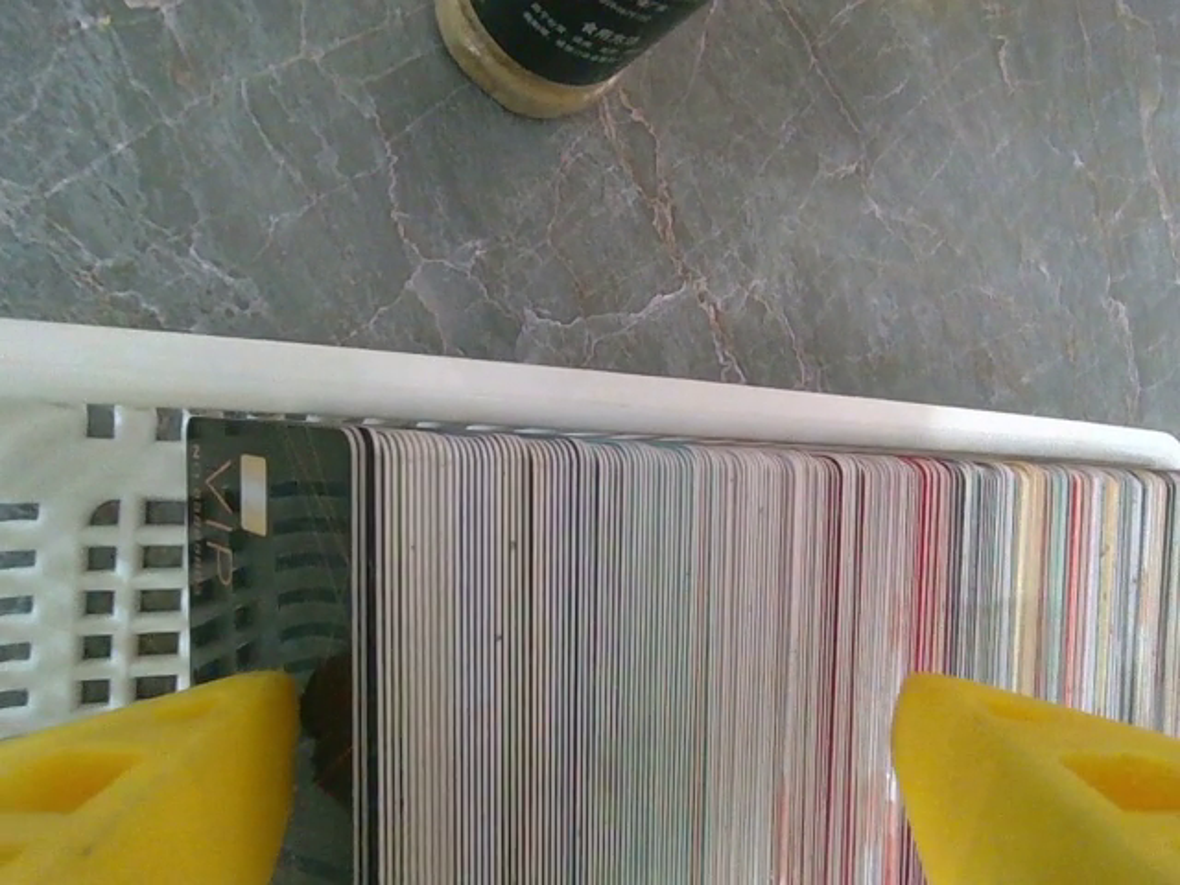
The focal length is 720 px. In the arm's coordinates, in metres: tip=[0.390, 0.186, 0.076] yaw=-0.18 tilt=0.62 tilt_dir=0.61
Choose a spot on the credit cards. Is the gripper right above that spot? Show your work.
Credit cards: pixel (701, 644)
Going straight down, the gripper lands at: (594, 703)
Offset right in the image ≈ 0.017 m
Offset up in the image ≈ 0.006 m
Image right, in the arm's axes = (cos(yaw), sin(yaw)) = (cos(-0.18), sin(-0.18)) = (0.984, -0.179)
Image up, in the arm's axes = (-sin(yaw), cos(yaw)) = (0.179, 0.984)
Move = offset right × image right + offset up × image up = 0.017 × (0.984, -0.179) + 0.006 × (0.179, 0.984) = (0.018, 0.003) m
Target = tip + move = (0.390, 0.186) + (0.018, 0.003) = (0.408, 0.189) m
Distance to move = √(0.018² + 0.003²) = 0.018 m
Lined up (within 0.02 m)? 0.018 < 0.02, so yes
